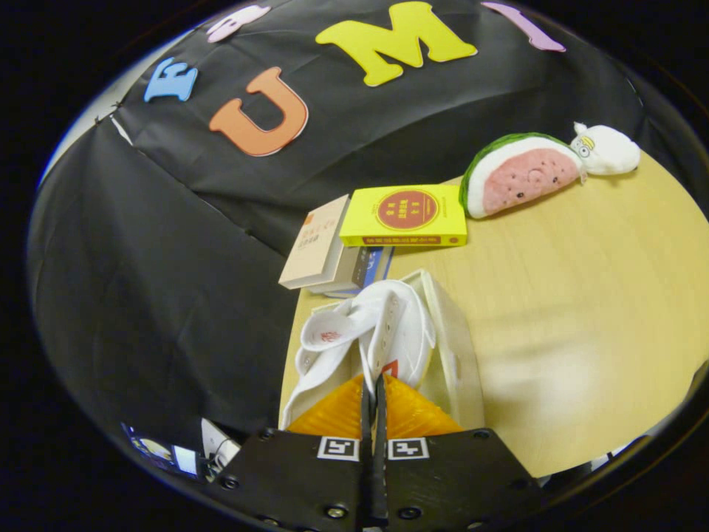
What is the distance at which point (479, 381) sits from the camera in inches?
10.96

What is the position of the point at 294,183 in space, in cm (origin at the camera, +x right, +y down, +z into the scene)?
(-21.6, -32.7, 76.8)

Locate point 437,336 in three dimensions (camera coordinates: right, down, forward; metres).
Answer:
(0.081, 0.081, 0.216)

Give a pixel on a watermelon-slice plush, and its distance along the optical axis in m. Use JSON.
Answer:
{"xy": [523, 173], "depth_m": 0.332}

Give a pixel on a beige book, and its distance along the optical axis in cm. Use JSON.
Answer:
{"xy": [315, 244], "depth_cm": 57.9}

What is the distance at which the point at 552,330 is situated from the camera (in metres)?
0.249

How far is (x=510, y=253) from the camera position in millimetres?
372

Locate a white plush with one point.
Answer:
(607, 147)

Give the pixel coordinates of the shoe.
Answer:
[375, 332]

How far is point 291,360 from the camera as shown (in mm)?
563

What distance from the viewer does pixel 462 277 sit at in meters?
0.414

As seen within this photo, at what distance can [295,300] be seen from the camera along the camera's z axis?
1090 millimetres

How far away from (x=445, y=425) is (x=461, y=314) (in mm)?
302

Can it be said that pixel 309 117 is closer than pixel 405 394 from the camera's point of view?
No

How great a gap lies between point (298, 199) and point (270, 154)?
0.220 meters

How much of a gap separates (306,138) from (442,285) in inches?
24.49

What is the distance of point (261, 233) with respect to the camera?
0.978 meters

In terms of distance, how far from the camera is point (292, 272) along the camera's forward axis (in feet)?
1.894

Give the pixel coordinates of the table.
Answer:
(588, 310)

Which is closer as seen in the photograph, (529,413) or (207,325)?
(529,413)

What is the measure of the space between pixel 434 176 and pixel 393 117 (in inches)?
9.95
